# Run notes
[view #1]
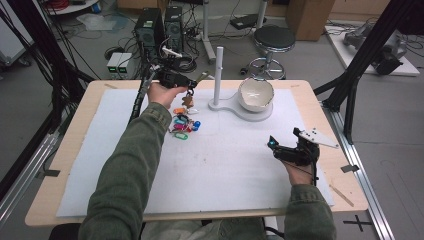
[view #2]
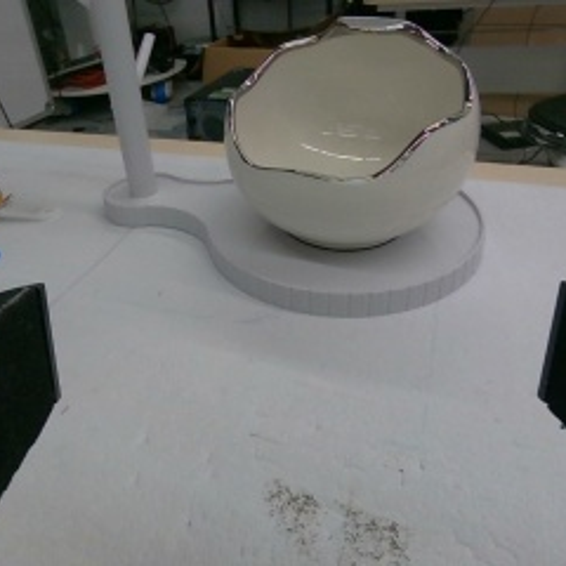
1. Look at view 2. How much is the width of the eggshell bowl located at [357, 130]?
12.4 cm.
